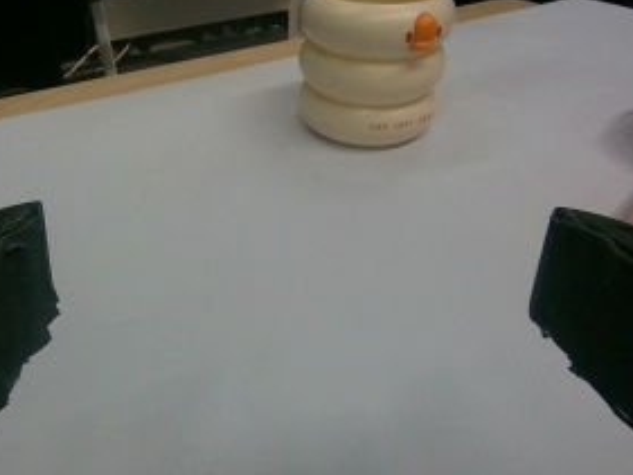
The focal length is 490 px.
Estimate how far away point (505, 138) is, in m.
0.359
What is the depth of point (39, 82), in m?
1.671
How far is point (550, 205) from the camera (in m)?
0.294
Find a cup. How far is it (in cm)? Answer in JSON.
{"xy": [377, 19], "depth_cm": 29.8}
